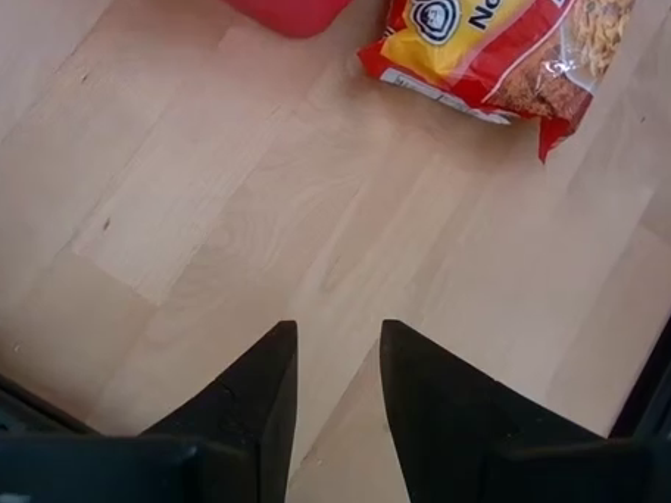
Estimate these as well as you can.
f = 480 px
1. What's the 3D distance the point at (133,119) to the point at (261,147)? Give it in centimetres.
5.8 cm
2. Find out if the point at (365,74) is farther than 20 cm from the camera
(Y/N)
Y
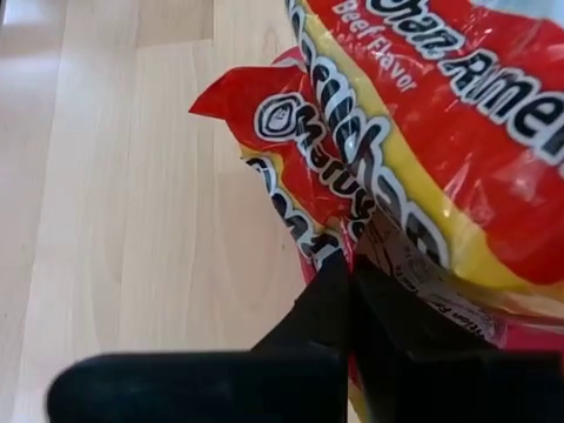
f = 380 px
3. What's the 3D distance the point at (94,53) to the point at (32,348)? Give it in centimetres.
16.7 cm
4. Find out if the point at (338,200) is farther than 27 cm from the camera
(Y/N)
N
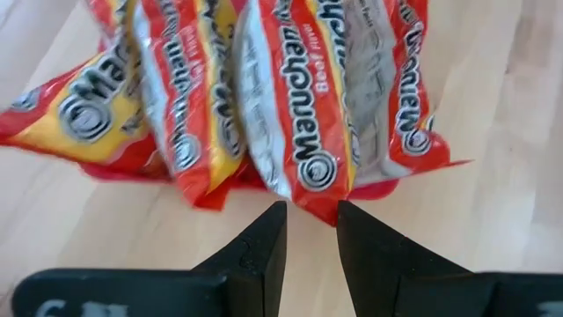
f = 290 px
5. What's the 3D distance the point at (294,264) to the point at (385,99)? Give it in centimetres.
13.9 cm
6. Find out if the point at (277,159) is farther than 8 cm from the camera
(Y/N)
Y
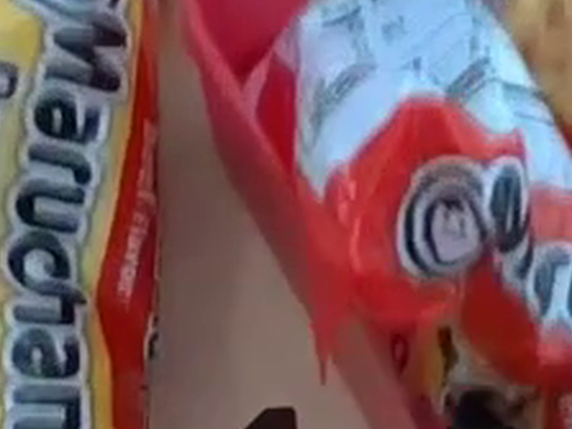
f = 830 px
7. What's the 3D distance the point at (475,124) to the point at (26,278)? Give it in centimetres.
8.3 cm
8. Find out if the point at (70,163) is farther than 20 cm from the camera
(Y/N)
N
